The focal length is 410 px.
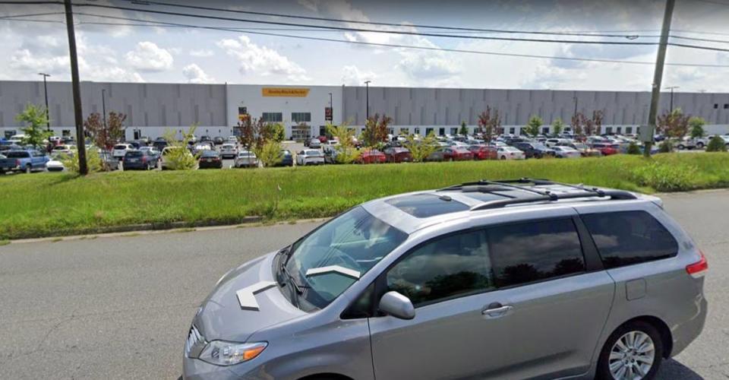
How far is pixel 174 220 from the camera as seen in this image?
8852 mm

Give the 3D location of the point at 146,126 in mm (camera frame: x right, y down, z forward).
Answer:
(-38599, -11249, 72438)

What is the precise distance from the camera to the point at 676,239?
319cm

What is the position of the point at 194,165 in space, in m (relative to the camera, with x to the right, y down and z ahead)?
(-9.59, -1.39, 23.06)

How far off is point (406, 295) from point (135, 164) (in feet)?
95.5

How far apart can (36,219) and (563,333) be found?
33.0ft

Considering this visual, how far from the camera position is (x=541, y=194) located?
10.6 ft

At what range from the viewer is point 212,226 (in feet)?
29.4

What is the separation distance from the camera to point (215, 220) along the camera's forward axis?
356 inches

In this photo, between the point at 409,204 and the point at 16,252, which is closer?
the point at 409,204

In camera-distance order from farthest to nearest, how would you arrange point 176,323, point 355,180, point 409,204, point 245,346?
point 355,180 > point 176,323 > point 409,204 > point 245,346

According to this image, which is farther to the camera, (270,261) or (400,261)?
(270,261)

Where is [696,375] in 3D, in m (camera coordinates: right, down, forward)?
(2.54, 1.42, 3.12)

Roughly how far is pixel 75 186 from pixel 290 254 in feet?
40.4

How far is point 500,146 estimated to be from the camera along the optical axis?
36562 millimetres

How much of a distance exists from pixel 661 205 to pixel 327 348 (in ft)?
9.45

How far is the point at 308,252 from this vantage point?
3.23m

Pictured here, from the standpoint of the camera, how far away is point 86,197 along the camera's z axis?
10430 mm

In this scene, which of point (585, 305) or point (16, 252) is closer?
point (585, 305)

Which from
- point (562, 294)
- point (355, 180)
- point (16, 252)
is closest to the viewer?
point (562, 294)

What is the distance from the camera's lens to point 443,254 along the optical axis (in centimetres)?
263

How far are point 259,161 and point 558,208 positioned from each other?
27546mm

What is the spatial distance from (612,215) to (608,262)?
1.24 feet
